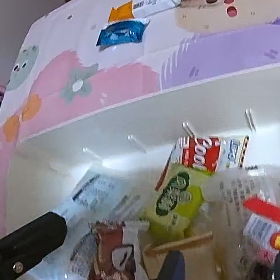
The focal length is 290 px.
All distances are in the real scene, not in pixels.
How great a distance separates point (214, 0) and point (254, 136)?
0.774ft

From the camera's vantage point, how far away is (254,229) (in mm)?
165

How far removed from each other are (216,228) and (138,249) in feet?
0.208

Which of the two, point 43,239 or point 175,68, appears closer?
point 43,239

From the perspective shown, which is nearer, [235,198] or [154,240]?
[235,198]

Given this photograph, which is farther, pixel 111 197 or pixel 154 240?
pixel 111 197

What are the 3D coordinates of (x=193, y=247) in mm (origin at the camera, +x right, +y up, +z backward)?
(37, -80, -197)

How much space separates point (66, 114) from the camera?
418 mm

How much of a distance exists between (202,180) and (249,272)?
93 mm

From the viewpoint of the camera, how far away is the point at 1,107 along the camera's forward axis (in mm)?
548

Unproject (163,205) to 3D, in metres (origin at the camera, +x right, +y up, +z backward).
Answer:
(0.019, -0.055, -0.236)

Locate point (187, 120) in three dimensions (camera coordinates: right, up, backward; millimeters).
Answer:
(43, 18, -258)

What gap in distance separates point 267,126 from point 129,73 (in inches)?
8.05

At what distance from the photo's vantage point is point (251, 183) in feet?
0.645

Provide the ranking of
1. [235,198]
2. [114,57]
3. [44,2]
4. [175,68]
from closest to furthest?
[235,198] < [175,68] < [114,57] < [44,2]

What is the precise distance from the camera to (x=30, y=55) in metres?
0.573

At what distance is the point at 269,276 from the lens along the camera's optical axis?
0.488 ft

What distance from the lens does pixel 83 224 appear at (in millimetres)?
245

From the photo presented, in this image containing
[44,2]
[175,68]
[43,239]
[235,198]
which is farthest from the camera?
[44,2]

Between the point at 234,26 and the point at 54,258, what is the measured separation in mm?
331

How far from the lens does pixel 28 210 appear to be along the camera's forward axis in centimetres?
29.5

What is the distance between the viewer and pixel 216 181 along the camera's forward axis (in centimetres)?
21.8

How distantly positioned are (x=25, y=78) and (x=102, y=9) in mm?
198
